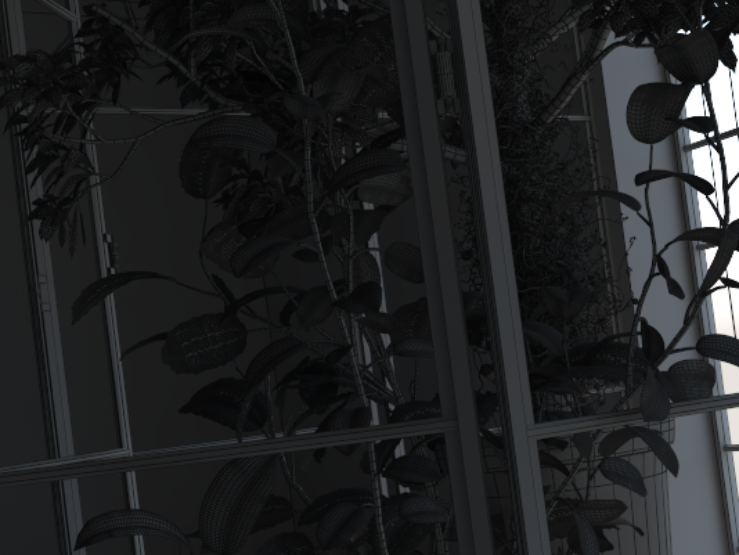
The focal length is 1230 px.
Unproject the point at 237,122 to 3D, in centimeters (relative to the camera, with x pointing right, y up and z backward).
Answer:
(-20, 23, -188)

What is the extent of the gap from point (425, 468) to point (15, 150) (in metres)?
2.34

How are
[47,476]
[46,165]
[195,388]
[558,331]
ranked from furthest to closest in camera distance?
[195,388]
[558,331]
[46,165]
[47,476]

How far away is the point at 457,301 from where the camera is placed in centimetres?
173

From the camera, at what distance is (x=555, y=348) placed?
2.45 meters

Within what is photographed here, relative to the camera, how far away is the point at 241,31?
178 cm

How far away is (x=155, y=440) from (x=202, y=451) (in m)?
5.87

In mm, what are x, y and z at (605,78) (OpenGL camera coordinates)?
(963, 811, -5008)

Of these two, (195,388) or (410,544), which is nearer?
(410,544)

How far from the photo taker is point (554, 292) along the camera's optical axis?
2263 millimetres

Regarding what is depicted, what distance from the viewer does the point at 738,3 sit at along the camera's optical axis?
2313 millimetres

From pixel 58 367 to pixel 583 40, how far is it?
2541mm

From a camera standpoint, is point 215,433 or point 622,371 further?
point 215,433

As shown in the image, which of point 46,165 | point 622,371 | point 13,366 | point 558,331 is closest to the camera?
point 622,371

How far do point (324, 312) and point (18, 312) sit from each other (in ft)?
18.0

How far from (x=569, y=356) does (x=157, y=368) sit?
5382mm

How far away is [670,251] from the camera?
5045 mm

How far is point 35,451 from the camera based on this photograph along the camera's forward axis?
717 centimetres

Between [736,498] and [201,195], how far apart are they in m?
3.04

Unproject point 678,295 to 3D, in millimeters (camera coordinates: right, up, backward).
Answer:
(463, -26, -1814)

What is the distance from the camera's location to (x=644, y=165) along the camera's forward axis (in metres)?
5.04

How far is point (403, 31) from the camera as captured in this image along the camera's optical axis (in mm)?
1788

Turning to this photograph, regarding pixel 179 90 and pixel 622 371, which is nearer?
pixel 622 371
